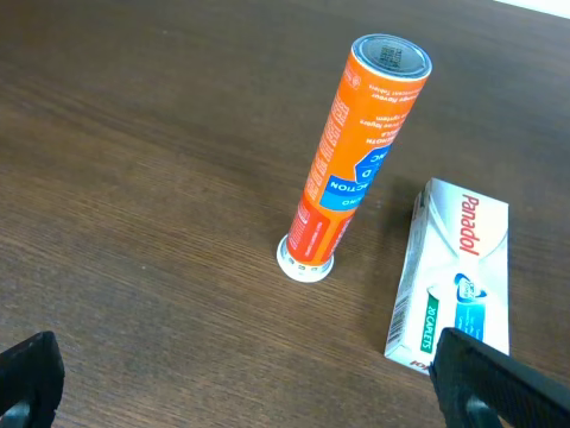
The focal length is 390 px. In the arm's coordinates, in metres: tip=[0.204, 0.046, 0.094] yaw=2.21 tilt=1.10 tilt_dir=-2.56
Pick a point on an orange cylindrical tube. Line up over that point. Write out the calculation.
Orange cylindrical tube: pixel (388, 65)
Going straight down, the gripper lands at: (224, 422)
Offset right in the picture ≈ 0.044 m
Offset up in the picture ≈ 0.088 m
Picture right, in the arm's axes = (cos(yaw), sin(yaw)) = (cos(2.21), sin(2.21)) = (-0.597, 0.803)
Picture up, in the arm's axes = (-sin(yaw), cos(yaw)) = (-0.803, -0.597)
Move = offset right × picture right + offset up × picture up = 0.044 × (-0.597, 0.803) + 0.088 × (-0.803, -0.597) = (-0.097, -0.017) m
New position = tip + move = (0.204, 0.046) + (-0.097, -0.017) = (0.107, 0.029) m
Distance to move = √((-0.097)² + (-0.017)²) = 0.098 m
Lined up before moving (within 0.02 m)? 0.098 ≥ 0.02, so no
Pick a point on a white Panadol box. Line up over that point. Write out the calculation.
White Panadol box: pixel (453, 287)
Going straight down, the gripper lands at: (224, 422)
Offset right in the picture ≈ 0.119 m
Offset up in the picture ≈ 0.063 m
Picture right, in the arm's axes = (cos(yaw), sin(yaw)) = (cos(2.21), sin(2.21)) = (-0.597, 0.803)
Picture up, in the arm's axes = (-sin(yaw), cos(yaw)) = (-0.803, -0.597)
Move = offset right × picture right + offset up × picture up = 0.119 × (-0.597, 0.803) + 0.063 × (-0.803, -0.597) = (-0.122, 0.058) m
New position = tip + move = (0.204, 0.046) + (-0.122, 0.058) = (0.082, 0.104) m
Distance to move = √((-0.122)² + 0.058²) = 0.135 m
Lined up before moving (within 0.02 m)? 0.135 ≥ 0.02, so no
